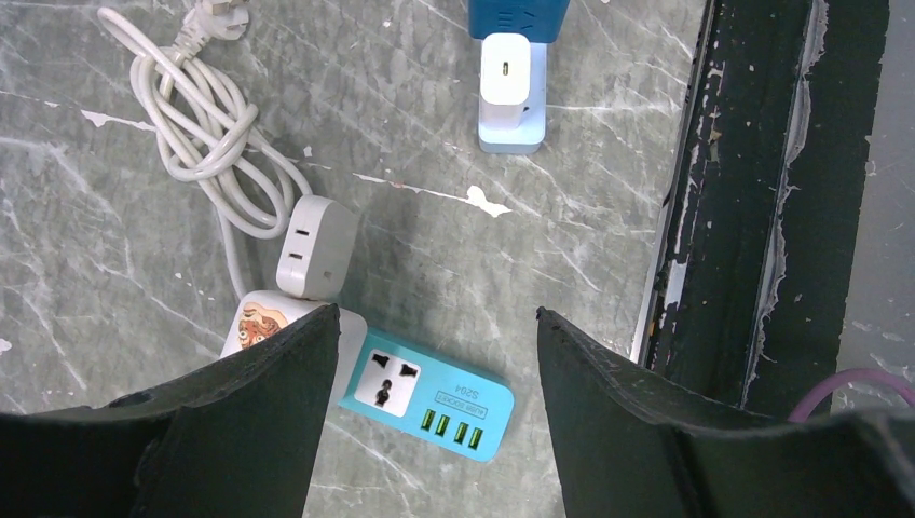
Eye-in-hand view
[request] With image x growing to the right, if the target is the white charger block at [268, 312] and the gripper is at the white plug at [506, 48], is the error (target x minus gripper x) negative or positive?
[reply] negative
[request] Which half of the photo would you search to find the white charger block at [268, 312], left or right?
[reply] left
